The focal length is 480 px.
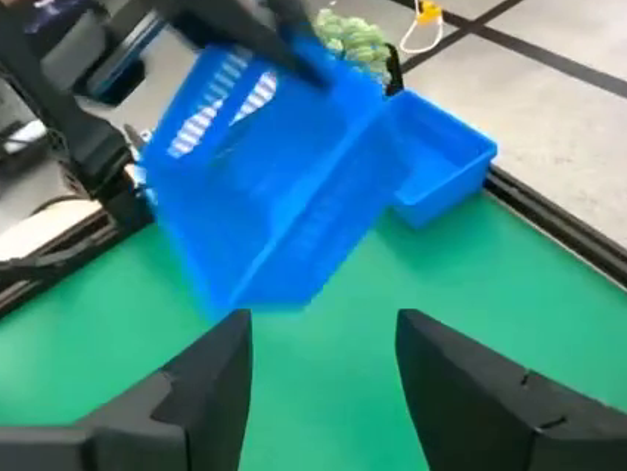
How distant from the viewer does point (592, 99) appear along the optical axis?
68.30 inches

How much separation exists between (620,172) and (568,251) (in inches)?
49.71

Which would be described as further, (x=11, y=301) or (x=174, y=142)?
(x=11, y=301)

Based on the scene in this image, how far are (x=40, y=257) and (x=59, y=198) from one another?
0.516ft

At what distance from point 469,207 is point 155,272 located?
0.385 metres

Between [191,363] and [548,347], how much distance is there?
0.415 metres

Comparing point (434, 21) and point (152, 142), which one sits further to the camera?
point (434, 21)

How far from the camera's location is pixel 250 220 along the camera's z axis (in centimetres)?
28.1

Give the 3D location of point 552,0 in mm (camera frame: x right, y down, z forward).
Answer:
(1032, -1018, 2173)

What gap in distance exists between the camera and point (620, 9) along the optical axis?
2.001 m

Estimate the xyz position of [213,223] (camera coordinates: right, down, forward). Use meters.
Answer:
(-0.056, -0.006, 0.261)

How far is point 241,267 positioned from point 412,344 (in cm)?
15.2

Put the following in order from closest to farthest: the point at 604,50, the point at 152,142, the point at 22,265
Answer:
the point at 152,142, the point at 22,265, the point at 604,50

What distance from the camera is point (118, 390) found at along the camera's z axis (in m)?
0.502

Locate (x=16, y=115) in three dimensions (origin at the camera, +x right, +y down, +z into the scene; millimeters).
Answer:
(-1656, -667, 2556)

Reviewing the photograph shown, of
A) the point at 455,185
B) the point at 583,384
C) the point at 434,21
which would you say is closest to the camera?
the point at 583,384

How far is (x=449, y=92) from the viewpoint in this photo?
1.975m

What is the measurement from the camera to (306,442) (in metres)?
0.419

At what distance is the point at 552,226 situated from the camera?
48.2cm

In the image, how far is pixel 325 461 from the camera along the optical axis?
1.330 feet

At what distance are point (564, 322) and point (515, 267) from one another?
6.7 centimetres

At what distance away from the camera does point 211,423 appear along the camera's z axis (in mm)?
65

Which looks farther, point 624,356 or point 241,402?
point 624,356
